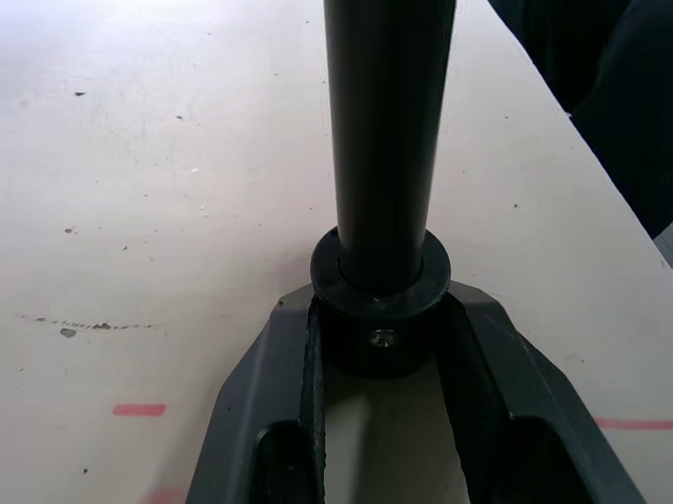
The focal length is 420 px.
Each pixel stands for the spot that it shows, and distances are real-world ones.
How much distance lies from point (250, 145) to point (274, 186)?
0.093ft

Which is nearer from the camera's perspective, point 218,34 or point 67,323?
point 67,323

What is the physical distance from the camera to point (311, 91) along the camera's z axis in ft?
0.609

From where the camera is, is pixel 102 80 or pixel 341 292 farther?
pixel 102 80

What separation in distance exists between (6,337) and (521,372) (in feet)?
0.393

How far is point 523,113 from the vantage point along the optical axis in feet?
0.570

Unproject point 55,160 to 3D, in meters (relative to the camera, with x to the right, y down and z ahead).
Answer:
(-0.107, -0.035, 0.155)

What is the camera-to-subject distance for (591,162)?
148 mm

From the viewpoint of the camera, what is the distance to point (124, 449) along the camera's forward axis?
83mm

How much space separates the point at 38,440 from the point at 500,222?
0.132 meters

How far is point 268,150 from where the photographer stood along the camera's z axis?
15.4 centimetres

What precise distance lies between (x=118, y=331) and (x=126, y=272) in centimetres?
2.0

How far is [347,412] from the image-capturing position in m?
0.089

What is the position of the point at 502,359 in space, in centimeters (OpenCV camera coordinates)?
(2.6, 1.7, 6.5)

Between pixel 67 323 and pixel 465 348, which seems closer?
pixel 465 348

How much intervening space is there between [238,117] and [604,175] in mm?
142

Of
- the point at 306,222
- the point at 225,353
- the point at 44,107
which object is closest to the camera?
the point at 225,353

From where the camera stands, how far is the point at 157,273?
4.55 inches

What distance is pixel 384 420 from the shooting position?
87 millimetres

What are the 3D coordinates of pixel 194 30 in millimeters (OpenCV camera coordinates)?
(-84, -130, 240)

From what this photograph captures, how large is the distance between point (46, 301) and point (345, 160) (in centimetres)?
9.7

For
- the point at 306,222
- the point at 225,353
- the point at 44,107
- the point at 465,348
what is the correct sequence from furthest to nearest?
the point at 44,107, the point at 306,222, the point at 225,353, the point at 465,348

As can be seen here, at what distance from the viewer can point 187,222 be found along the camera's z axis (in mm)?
129
